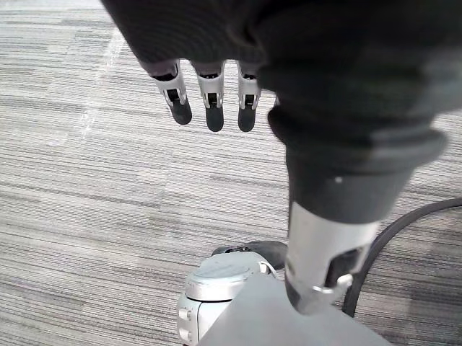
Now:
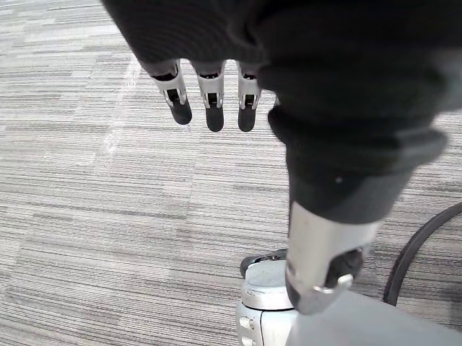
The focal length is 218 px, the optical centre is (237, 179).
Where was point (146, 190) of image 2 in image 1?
[119, 176]
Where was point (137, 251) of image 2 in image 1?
[106, 238]
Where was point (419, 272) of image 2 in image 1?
[382, 269]
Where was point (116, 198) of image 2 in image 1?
[87, 182]
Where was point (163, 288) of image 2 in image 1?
[131, 276]
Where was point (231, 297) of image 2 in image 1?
hidden
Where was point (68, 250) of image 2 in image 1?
[33, 233]
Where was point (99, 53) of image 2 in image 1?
[79, 28]
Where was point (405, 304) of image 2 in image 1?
[366, 299]
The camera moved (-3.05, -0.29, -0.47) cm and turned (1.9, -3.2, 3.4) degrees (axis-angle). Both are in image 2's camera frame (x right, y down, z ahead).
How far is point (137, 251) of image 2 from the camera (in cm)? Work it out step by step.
In image 1: (106, 238)
Lens distortion: small
With the camera's turn undone = (106, 238) rotated by (-1.9, 3.2, -3.4) degrees = (125, 251)
Disparity in x = 125 - 137 = -12 px
Pixels from centre = 125 - 237 = -112 px
Depth = (focal length · move right - pixels from centre · move ahead) / disparity = (218 · (-3.05) - (-112) · (-0.47)) / (-12) = (-664.9 - 52.64) / (-12) = -717.54 / (-12) = 59.8 cm
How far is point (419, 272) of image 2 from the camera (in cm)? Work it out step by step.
In image 1: (382, 269)
Lens distortion: small
With the camera's turn undone = (382, 269) rotated by (-1.9, 3.2, -3.4) degrees = (408, 272)
Disparity in x = 408 - 419 = -11 px
Pixels from centre = 408 - 237 = 171 px
Depth = (focal length · move right - pixels from centre · move ahead) / disparity = (218 · (-3.05) - 171 · (-0.47)) / (-11) = (-664.9 - (-80.37)) / (-11) = -584.53 / (-11) = 53.1 cm
